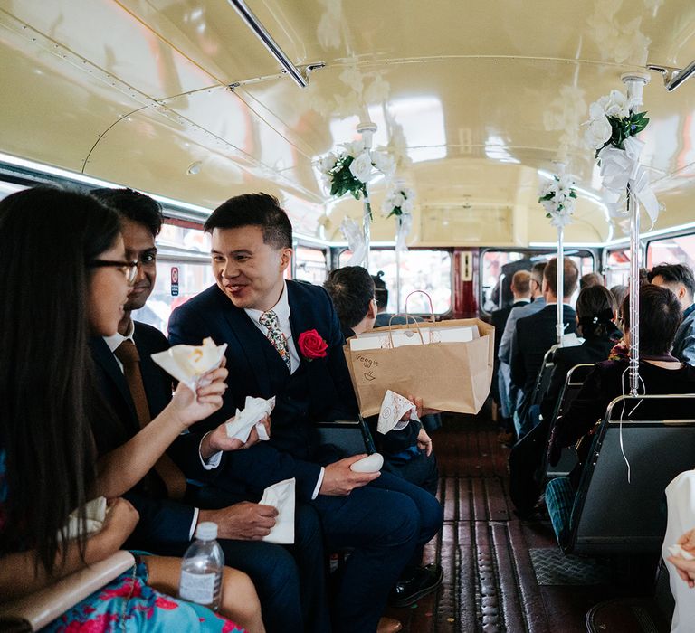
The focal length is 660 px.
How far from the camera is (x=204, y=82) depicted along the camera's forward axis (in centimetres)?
368

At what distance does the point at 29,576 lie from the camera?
4.83ft

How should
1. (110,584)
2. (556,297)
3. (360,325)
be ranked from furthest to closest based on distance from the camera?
1. (556,297)
2. (360,325)
3. (110,584)

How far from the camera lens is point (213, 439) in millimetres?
2094

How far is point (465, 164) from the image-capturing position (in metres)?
6.81

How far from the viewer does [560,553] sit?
3.63 meters

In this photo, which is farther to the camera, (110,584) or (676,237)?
(676,237)

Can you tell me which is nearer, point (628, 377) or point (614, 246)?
point (628, 377)

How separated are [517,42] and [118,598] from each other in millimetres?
3355

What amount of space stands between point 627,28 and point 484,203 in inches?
206

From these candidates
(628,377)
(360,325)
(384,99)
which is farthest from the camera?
(384,99)

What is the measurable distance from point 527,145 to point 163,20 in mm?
3695

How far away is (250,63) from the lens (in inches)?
144

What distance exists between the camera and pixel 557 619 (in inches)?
115

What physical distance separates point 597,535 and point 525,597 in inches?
25.3

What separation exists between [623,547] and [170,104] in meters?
3.16

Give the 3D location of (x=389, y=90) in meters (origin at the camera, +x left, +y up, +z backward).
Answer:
(-0.28, 1.53, -4.44)

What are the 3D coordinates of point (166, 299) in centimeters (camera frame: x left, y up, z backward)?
(118, 11, -426)

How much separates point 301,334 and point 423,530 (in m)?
0.96

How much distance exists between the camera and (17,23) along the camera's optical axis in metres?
2.48

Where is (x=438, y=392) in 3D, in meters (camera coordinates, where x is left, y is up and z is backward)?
(-0.34, -0.29, -2.47)

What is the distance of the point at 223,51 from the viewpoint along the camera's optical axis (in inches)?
137

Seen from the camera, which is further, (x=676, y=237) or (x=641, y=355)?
(x=676, y=237)
